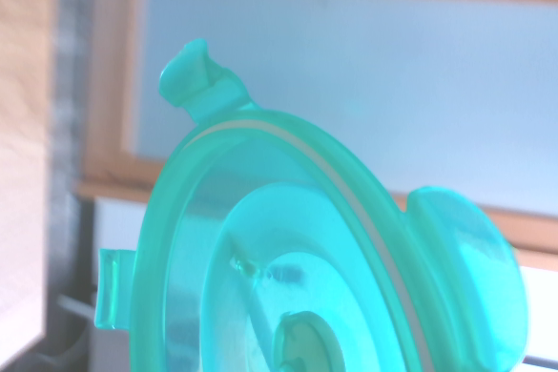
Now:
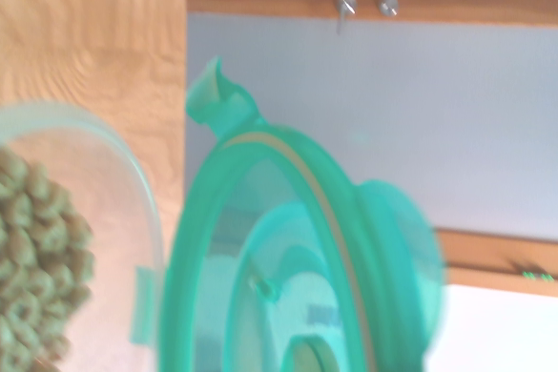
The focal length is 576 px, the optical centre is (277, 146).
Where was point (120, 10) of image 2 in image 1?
out of view
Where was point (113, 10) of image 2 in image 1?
out of view
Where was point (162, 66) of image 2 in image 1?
[12, 2]
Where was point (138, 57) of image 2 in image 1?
out of view
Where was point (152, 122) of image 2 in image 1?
out of view
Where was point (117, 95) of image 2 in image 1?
out of view
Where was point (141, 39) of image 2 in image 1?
out of view
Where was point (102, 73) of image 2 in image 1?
out of view
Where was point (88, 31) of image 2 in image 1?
out of view
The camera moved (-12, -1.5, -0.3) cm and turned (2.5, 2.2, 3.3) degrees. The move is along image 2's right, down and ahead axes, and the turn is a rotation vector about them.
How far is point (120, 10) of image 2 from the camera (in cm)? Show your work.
In image 1: out of view, so can't triangulate
Estimated depth ≈ 33.5 cm
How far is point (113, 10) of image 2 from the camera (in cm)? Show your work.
In image 1: out of view, so can't triangulate
Estimated depth ≈ 32.8 cm
